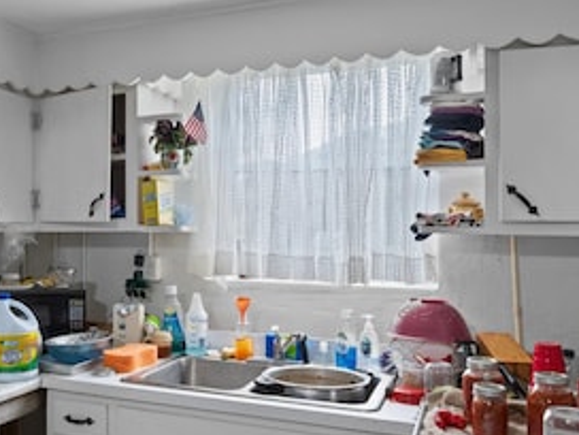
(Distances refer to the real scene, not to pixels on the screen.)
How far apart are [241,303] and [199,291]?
25 cm

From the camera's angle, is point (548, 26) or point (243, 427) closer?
point (243, 427)

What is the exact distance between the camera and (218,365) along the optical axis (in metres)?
2.31

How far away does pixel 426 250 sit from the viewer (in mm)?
2371

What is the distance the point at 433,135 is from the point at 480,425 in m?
1.01

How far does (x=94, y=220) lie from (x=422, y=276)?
1.33 m

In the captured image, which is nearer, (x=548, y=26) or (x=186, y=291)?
(x=548, y=26)

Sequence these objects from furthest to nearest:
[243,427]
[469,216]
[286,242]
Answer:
1. [286,242]
2. [469,216]
3. [243,427]

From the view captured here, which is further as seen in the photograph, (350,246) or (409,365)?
(350,246)

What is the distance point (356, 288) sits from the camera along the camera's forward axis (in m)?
2.41

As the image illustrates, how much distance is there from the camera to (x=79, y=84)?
2.56 meters

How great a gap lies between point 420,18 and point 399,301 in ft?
3.30

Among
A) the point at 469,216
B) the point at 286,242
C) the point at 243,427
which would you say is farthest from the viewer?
the point at 286,242

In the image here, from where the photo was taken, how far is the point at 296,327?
2.47 m

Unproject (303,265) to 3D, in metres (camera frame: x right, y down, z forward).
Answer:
(0.04, 0.21, 2.50)

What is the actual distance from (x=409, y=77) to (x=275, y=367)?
1.18 meters

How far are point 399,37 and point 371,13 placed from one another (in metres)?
0.14

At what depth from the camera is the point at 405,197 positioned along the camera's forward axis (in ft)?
7.85

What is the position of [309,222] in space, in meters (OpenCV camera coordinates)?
(0.07, 0.03, 2.50)

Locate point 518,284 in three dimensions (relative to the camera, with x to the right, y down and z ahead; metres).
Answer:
(0.78, 0.25, 2.26)

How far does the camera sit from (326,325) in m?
2.44

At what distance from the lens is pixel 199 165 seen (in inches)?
104

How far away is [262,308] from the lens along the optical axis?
99.0 inches
